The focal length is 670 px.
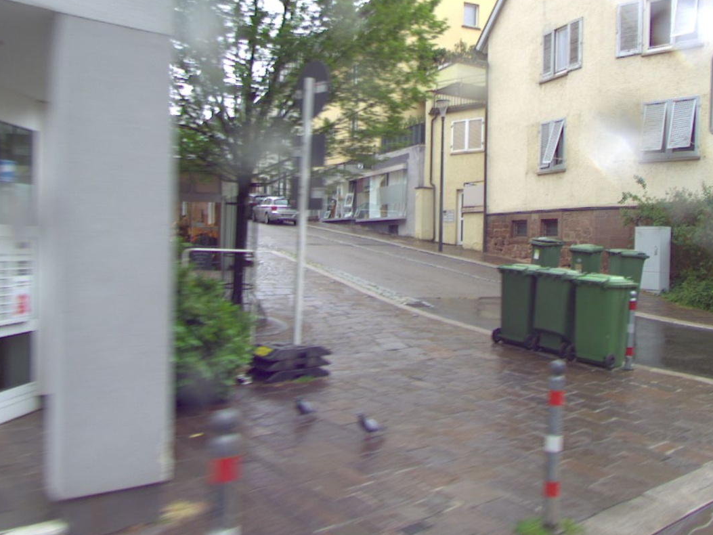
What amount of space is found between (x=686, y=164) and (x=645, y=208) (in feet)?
6.75

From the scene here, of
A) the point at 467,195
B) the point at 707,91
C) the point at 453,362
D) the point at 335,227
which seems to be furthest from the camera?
the point at 335,227

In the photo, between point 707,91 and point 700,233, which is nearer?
point 700,233

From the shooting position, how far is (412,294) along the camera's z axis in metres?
13.5

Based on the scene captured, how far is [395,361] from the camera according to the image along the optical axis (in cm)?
776

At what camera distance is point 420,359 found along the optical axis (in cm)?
797

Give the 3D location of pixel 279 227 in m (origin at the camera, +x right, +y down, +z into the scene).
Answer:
(-3.47, -1.72, 30.46)

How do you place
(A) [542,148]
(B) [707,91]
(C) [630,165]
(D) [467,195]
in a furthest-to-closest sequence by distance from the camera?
1. (D) [467,195]
2. (A) [542,148]
3. (C) [630,165]
4. (B) [707,91]

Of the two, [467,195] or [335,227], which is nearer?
[467,195]

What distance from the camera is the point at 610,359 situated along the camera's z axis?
7896 millimetres

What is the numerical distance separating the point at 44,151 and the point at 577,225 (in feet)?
46.8

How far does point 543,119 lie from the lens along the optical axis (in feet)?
67.0

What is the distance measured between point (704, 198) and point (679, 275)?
7.45ft

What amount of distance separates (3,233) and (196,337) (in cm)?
1417

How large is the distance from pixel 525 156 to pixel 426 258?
184 inches

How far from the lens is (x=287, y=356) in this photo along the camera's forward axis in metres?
6.75

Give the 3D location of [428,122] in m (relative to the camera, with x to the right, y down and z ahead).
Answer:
(3.01, -5.78, 27.82)

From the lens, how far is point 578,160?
18992mm

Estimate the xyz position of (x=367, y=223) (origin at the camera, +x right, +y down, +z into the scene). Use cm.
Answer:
(55, -207, 3285)

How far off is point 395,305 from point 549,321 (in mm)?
3588

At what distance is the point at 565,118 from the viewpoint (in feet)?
64.0

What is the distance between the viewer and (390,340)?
8909 mm
